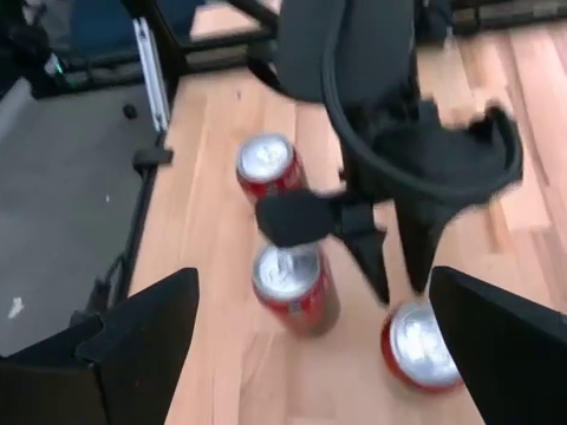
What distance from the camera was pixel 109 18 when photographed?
4.202 feet

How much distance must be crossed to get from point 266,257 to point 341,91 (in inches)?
6.63

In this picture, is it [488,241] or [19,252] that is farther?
[19,252]

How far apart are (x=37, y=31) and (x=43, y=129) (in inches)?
65.47

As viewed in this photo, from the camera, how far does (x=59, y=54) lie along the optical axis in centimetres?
65.0

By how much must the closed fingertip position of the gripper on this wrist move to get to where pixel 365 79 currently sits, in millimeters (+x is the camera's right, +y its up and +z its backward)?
(25, 76, -55)

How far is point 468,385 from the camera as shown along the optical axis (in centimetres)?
9.0

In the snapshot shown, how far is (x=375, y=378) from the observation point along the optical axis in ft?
1.170

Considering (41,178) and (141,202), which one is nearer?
(141,202)

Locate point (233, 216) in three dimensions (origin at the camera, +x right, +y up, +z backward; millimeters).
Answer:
(-63, -5, -478)

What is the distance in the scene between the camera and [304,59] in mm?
171

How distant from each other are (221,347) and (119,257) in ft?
0.587

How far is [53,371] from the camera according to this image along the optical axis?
4.9cm

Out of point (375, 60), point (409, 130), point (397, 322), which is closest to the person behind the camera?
point (375, 60)

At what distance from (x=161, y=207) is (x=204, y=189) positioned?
0.207 ft

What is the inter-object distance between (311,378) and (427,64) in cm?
44.0

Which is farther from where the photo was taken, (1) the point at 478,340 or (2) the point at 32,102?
(2) the point at 32,102

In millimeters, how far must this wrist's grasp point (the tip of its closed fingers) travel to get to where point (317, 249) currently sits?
192

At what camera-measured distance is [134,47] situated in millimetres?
670

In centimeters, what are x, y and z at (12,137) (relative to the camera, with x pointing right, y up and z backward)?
(-145.6, 40.2, -203.4)

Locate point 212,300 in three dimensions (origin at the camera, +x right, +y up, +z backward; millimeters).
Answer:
(-80, -99, -429)

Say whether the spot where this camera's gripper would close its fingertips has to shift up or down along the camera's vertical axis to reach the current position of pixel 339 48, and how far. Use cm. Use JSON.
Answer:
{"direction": "up", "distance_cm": 8.9}

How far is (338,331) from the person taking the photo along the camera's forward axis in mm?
385

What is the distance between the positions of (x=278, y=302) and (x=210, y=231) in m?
0.209

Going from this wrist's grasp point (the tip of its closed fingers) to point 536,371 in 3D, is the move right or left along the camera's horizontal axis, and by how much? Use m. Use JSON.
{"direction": "right", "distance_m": 0.036}

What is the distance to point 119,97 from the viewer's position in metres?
1.987

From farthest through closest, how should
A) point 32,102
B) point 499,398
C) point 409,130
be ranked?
point 32,102 > point 409,130 > point 499,398
